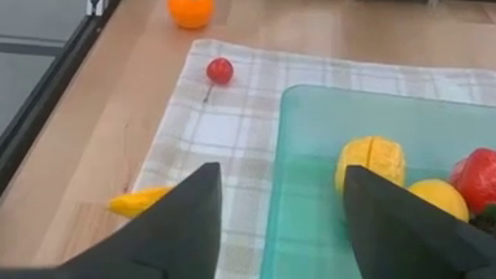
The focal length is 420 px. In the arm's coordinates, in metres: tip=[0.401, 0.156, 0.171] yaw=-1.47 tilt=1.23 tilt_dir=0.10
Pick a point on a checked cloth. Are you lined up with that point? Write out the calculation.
Checked cloth: at (222, 131)
Where the gripper would land, going straight down: below the image
Offset right in the image ≈ -0.030 m
Offset up in the image ≈ 0.202 m
Image right, in the arm's axes = (cos(yaw), sin(yaw)) = (cos(-1.47), sin(-1.47)) = (0.101, -0.995)
Image up, in the arm's axes = (-sin(yaw), cos(yaw)) = (0.995, 0.101)
Move = offset right × image right + offset up × image up = -0.030 × (0.101, -0.995) + 0.202 × (0.995, 0.101) = (0.198, 0.050) m
New position = tip + move = (0.401, 0.156) + (0.198, 0.050) = (0.599, 0.206) m
Distance to move = √(0.198² + 0.050²) = 0.204 m
Lined up (within 0.02 m)? 0.204 ≥ 0.02, so no
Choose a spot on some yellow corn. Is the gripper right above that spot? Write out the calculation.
Yellow corn: at (372, 152)
Where the gripper would land, going straight down: below the image
Offset right in the image ≈ 0.078 m
Offset up in the image ≈ 0.139 m
Image right, in the arm's axes = (cos(yaw), sin(yaw)) = (cos(-1.47), sin(-1.47)) = (0.101, -0.995)
Image up, in the arm's axes = (-sin(yaw), cos(yaw)) = (0.995, 0.101)
Move = offset right × image right + offset up × image up = 0.078 × (0.101, -0.995) + 0.139 × (0.995, 0.101) = (0.146, -0.064) m
New position = tip + move = (0.401, 0.156) + (0.146, -0.064) = (0.547, 0.092) m
Distance to move = √(0.146² + (-0.064)²) = 0.159 m
Lined up (within 0.02 m)? 0.159 ≥ 0.02, so no
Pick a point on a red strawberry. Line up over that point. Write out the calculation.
Red strawberry: at (490, 181)
Where the gripper would land, going straight down: below the image
Offset right in the image ≈ 0.151 m
Offset up in the image ≈ 0.112 m
Image right, in the arm's axes = (cos(yaw), sin(yaw)) = (cos(-1.47), sin(-1.47)) = (0.101, -0.995)
Image up, in the arm's axes = (-sin(yaw), cos(yaw)) = (0.995, 0.101)
Move = offset right × image right + offset up × image up = 0.151 × (0.101, -0.995) + 0.112 × (0.995, 0.101) = (0.127, -0.139) m
New position = tip + move = (0.401, 0.156) + (0.127, -0.139) = (0.528, 0.017) m
Distance to move = √(0.127² + (-0.139)²) = 0.188 m
Lined up before moving (within 0.02 m)? 0.188 ≥ 0.02, so no
